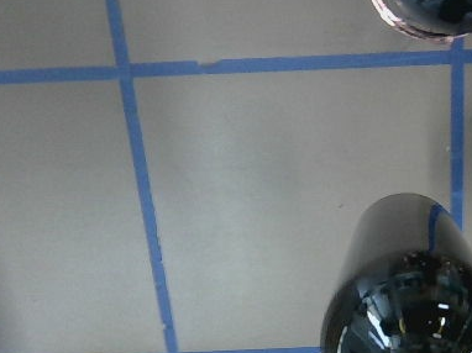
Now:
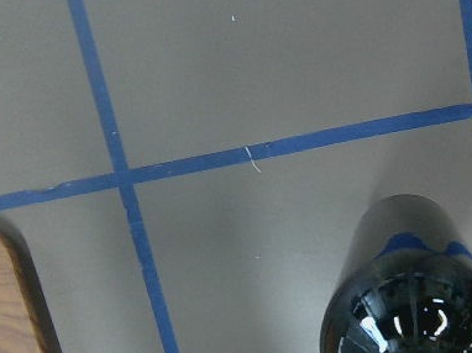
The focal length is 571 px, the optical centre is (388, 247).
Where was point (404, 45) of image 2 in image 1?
[53, 4]
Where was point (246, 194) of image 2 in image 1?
out of view
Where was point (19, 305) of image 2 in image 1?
out of view
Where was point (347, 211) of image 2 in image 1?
[8, 145]
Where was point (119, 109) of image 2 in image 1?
out of view
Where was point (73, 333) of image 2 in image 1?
out of view
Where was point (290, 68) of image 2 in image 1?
out of view
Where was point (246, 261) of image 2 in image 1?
out of view
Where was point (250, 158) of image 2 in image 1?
out of view
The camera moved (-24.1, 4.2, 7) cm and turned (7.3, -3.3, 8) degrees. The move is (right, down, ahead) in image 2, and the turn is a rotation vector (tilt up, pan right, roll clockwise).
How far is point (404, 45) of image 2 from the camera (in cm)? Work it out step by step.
In image 1: (53, 4)
Lens distortion: small
Corrected for the turn = (53, 4) rotated by (-7.3, 3.3, -8) degrees = (84, 134)
Parallax in x = 84 - 404 = -320 px
Pixels from centre = 84 - 388 = -304 px
Depth = (focal length · move right - pixels from centre · move ahead) / parallax = (571 · (-24.1) - (-304) · 7) / (-320) = (-13761.1 - (-2128)) / (-320) = -11633.1 / (-320) = 36.4 cm
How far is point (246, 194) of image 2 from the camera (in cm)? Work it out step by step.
In image 1: out of view, so can't triangulate
Estimated depth ≈ 38.2 cm
